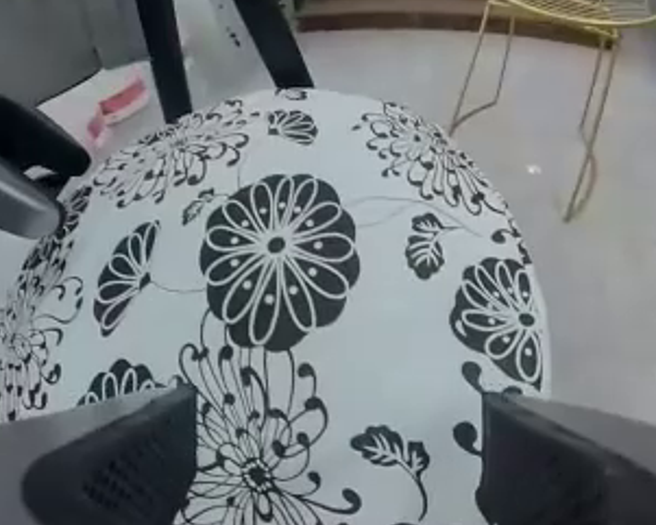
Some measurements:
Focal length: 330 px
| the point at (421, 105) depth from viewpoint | 1.038 meters |
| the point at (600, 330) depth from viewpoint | 0.543 meters |
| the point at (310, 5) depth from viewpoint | 1.602 meters |
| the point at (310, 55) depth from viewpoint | 1.405 meters |
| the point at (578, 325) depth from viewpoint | 0.557 meters |
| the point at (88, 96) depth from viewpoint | 0.863 meters |
